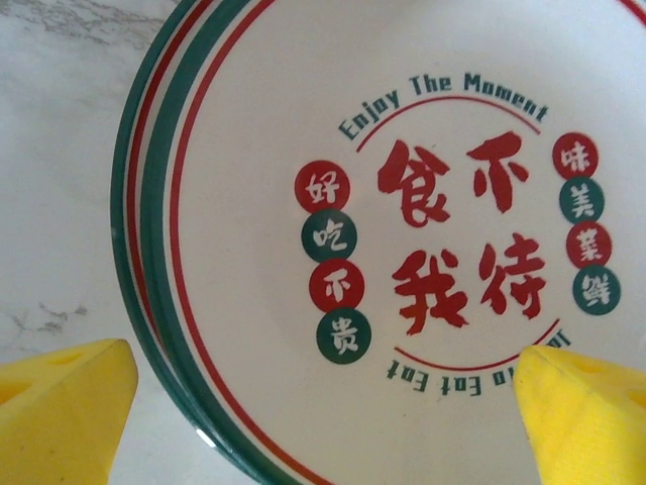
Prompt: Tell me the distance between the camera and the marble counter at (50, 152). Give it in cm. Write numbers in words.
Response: Fourteen centimetres.

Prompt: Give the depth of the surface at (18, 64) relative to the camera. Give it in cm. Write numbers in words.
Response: Fourteen centimetres.

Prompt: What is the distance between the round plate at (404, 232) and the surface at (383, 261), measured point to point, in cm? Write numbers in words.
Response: One centimetre.

